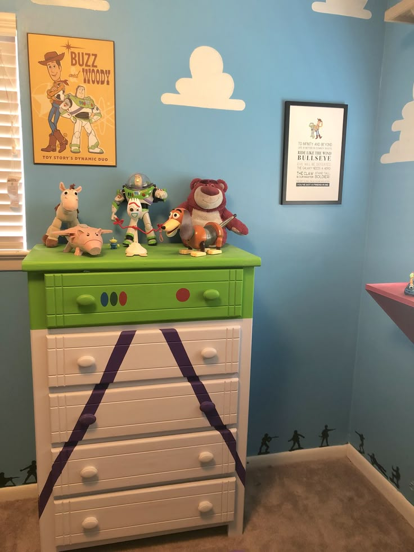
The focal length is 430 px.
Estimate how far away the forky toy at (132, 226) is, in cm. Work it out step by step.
Edge pixels: (136, 198), (136, 256)
Physical size ≈ 21.9 cm
Apparent size = 256 − 198 = 58 px
Depth = focal length × physical size ÷ apparent size = 430 × 21.9 ÷ 58 = 162.4 cm
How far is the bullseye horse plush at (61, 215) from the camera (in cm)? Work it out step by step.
Edge pixels: (73, 183), (53, 247)
Physical size ≈ 25.7 cm
Apparent size = √((73 − 53)² + (247 − 183)²) = 67 px
Depth = focal length × physical size ÷ apparent size = 430 × 25.7 ÷ 67 = 164.9 cm
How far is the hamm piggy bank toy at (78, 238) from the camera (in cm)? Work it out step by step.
Edge pixels: (51, 234), (102, 244)
Physical size ≈ 18.1 cm
Apparent size = √((102 − 51)² + (244 − 234)²) = 52 px
Depth = focal length × physical size ÷ apparent size = 430 × 18.1 ÷ 52 = 149.7 cm
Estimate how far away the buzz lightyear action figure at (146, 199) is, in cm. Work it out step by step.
Edge pixels: (132, 174), (132, 242)
Physical size ≈ 27.4 cm
Apparent size = 242 − 174 = 68 px
Depth = focal length × physical size ÷ apparent size = 430 × 27.4 ÷ 68 = 173.3 cm
